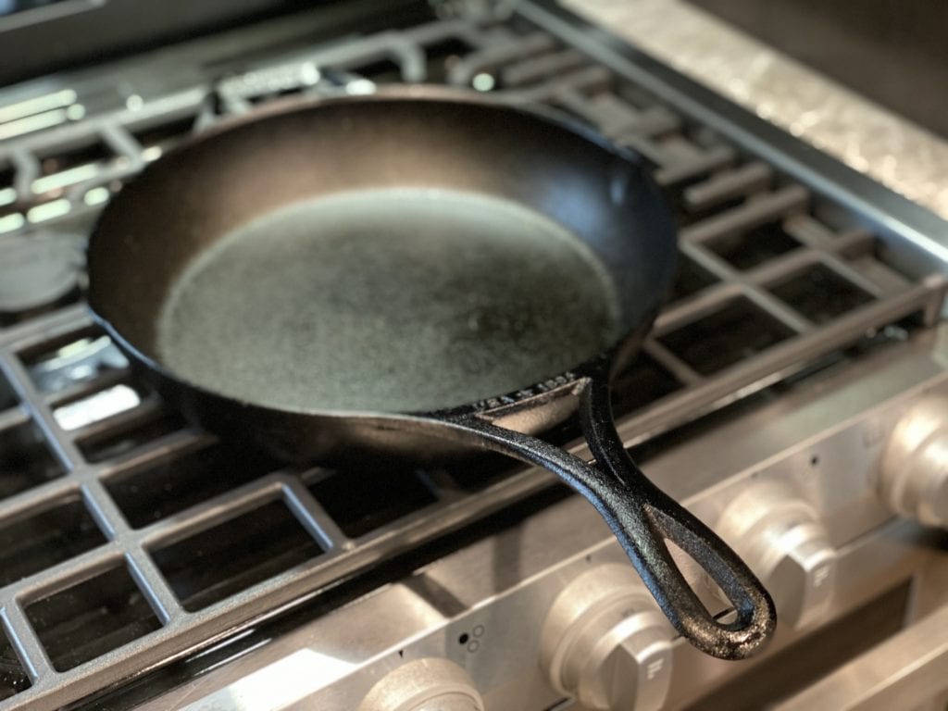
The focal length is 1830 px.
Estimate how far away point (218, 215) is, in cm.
87.7
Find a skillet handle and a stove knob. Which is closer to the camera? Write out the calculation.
Skillet handle: at (648, 527), depth ≈ 61.0 cm
Stove knob: at (783, 549), depth ≈ 71.5 cm
Comparison: 61.0 < 71.5
Closer: skillet handle
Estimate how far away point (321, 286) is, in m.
0.835
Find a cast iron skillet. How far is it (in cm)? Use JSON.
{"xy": [410, 301], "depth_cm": 82.2}
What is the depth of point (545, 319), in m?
0.805
